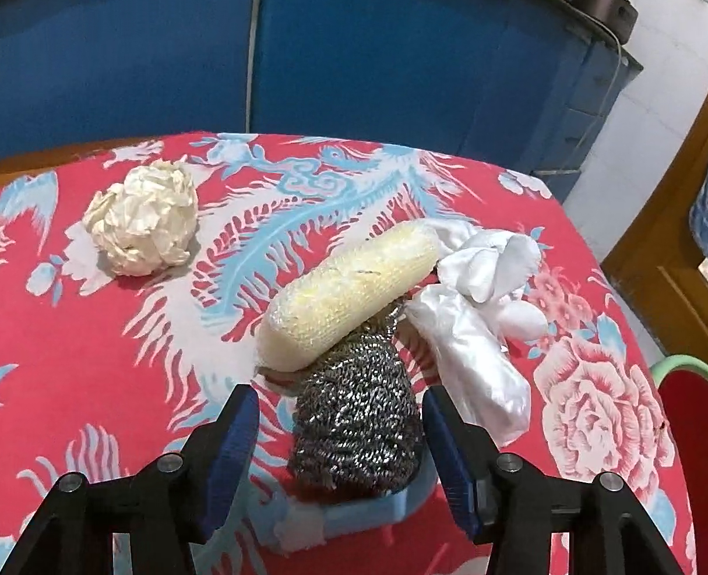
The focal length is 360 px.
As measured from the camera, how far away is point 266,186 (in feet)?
0.736

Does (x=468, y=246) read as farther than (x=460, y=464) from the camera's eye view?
Yes

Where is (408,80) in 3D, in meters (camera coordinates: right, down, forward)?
(0.095, -0.352, 0.536)

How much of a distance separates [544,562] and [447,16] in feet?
2.160

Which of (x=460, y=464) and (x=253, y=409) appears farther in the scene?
(x=253, y=409)

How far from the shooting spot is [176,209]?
146mm

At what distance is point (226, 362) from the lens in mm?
143

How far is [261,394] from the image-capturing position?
0.137 m

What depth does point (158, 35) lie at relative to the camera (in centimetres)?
30.0

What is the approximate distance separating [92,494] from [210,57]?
469mm

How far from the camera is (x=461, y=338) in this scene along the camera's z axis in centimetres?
13.7

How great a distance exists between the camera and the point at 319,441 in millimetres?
101

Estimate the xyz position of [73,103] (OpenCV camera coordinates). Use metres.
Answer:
(-0.338, -0.228, 0.295)

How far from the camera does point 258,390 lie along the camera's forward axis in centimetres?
13.8

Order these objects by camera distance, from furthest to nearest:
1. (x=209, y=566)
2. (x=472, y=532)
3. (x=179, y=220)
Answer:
(x=179, y=220) → (x=209, y=566) → (x=472, y=532)

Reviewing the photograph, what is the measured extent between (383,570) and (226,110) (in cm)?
51.5

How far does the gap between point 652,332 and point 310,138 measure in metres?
1.452

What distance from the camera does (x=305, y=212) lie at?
0.214 metres

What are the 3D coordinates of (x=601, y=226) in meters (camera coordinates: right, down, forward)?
(0.970, -0.247, 1.156)

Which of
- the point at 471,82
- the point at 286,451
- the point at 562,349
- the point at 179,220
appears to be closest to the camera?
the point at 286,451

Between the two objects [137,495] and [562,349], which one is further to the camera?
[562,349]

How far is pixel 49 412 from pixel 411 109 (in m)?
0.655

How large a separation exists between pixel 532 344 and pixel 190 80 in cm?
46.5
